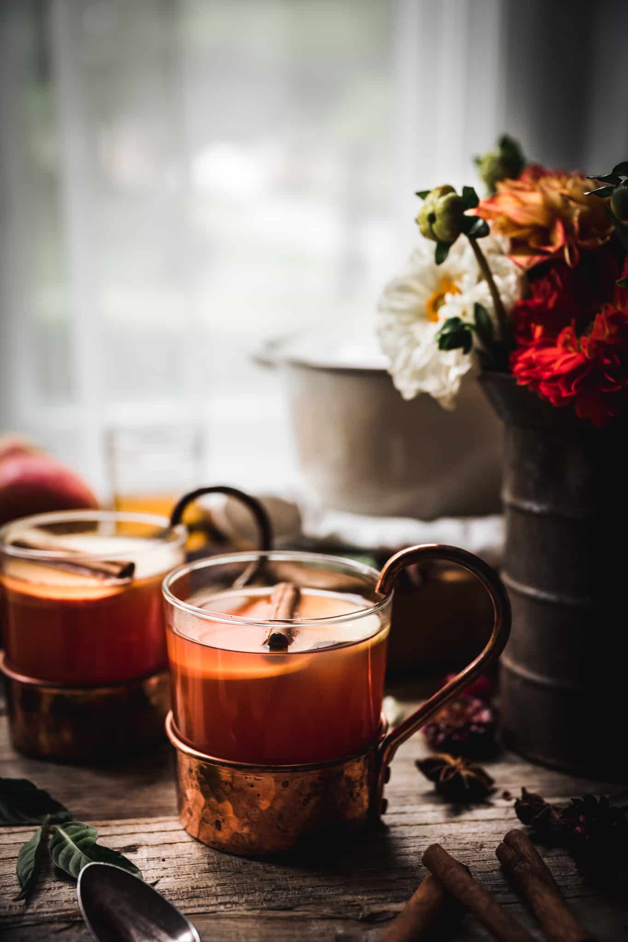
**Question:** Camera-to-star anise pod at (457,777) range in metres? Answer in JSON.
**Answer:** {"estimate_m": 0.543}

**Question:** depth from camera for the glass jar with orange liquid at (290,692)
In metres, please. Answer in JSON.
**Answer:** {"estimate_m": 0.484}

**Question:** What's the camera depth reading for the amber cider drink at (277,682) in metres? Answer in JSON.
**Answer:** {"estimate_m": 0.483}

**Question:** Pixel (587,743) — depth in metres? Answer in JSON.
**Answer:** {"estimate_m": 0.550}

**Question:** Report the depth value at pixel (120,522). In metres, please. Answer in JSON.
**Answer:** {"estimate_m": 0.615}

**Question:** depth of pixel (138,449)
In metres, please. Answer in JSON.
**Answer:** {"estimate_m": 0.780}

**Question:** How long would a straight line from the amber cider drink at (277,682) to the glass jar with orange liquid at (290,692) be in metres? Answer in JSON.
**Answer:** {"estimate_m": 0.006}

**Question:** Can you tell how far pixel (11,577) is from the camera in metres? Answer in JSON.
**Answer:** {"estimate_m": 0.561}

